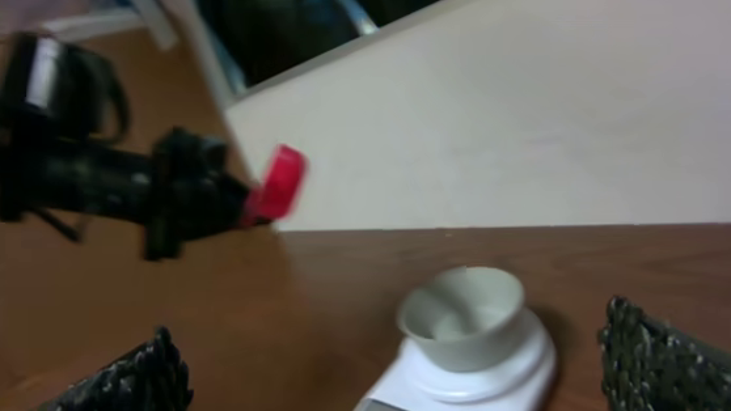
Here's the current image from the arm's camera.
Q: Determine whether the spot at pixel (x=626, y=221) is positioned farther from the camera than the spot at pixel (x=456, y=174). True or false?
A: false
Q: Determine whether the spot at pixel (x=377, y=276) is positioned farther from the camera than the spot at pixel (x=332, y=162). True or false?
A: false
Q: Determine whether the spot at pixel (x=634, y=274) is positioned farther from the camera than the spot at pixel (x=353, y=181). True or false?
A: false
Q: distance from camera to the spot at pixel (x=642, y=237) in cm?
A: 54.5 centimeters
